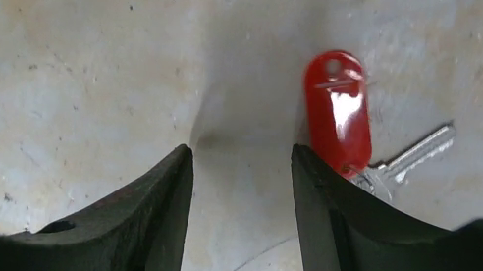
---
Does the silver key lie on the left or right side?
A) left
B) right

B) right

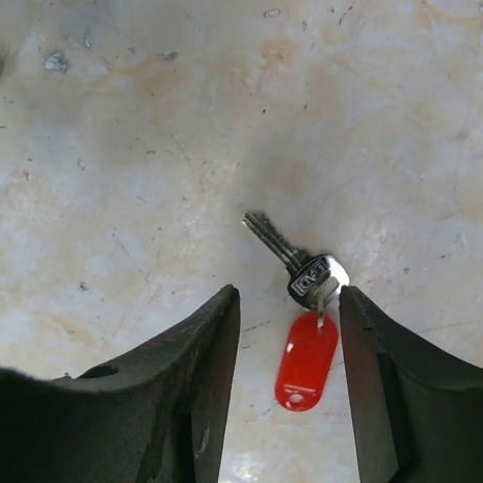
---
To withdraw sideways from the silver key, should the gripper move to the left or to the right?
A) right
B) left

B) left

